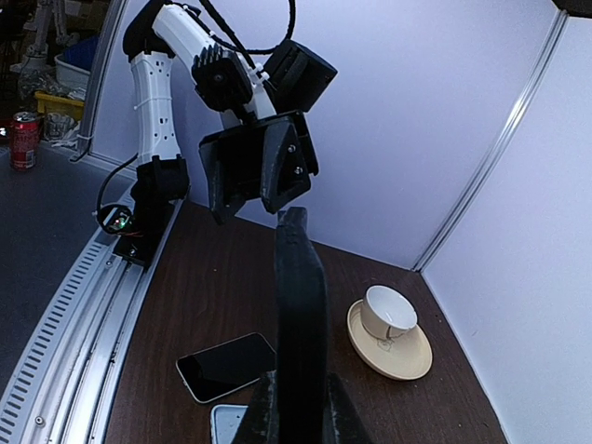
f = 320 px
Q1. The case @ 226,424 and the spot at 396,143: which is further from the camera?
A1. the spot at 396,143

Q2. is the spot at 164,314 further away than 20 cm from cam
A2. yes

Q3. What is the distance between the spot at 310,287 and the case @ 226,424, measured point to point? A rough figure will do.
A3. 35 cm

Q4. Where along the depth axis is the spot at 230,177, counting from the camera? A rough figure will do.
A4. 28 cm

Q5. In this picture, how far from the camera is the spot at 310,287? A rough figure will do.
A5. 7 cm

